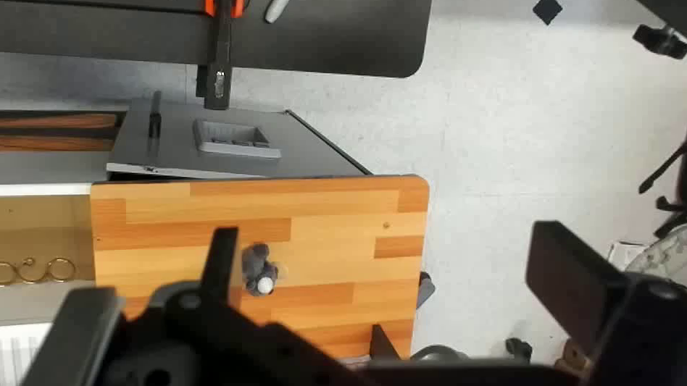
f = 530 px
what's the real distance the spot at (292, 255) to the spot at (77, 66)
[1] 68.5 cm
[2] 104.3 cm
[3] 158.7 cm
[1]
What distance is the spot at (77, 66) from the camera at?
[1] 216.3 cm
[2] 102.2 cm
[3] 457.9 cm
[2]
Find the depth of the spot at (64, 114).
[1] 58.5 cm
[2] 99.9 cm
[2]
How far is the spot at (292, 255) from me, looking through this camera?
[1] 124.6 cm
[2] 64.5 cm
[2]
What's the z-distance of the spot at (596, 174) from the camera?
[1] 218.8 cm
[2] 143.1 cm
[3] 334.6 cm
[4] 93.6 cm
[2]
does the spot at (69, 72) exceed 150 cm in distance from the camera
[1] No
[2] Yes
[1]
